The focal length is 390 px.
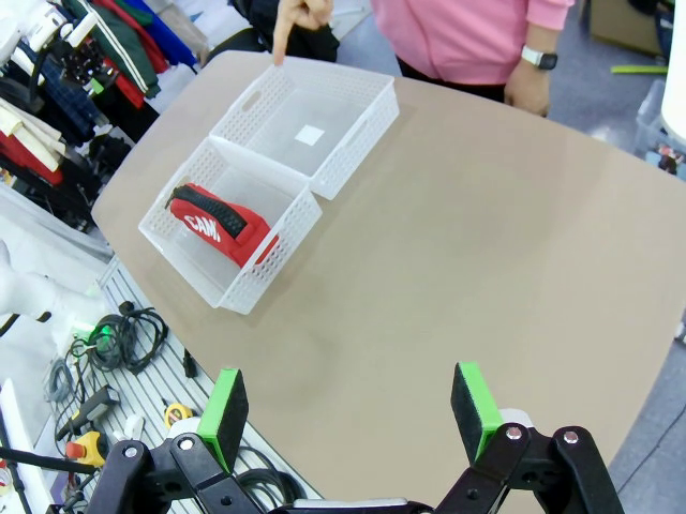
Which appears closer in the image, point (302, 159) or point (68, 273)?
point (302, 159)

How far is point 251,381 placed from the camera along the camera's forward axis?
1.682ft

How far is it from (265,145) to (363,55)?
73.67 inches

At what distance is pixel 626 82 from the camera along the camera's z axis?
1.42m

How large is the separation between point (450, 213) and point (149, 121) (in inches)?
76.35

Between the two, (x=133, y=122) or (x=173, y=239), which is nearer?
(x=173, y=239)

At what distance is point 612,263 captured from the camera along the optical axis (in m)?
0.39

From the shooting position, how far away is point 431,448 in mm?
392

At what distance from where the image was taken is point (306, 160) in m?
0.64

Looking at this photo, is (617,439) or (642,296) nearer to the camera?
(617,439)

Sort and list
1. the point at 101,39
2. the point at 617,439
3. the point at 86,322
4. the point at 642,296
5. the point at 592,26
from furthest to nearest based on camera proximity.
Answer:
the point at 592,26 → the point at 101,39 → the point at 86,322 → the point at 642,296 → the point at 617,439

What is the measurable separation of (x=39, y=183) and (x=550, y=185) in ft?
8.06

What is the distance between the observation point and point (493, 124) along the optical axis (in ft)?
1.75

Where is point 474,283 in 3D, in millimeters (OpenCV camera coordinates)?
(158, 22, 453)

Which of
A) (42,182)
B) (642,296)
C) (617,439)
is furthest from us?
(42,182)

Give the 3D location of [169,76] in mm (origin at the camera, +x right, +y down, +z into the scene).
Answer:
(-1378, -1498, 2638)

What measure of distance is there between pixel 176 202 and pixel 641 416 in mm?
1434

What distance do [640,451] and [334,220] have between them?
1236 millimetres

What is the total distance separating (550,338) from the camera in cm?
39.0

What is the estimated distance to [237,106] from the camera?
0.68 m

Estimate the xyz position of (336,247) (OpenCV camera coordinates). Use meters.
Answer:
(-0.010, -0.024, 0.550)

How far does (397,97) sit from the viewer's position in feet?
2.05

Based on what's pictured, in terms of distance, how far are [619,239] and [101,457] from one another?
1.05 metres
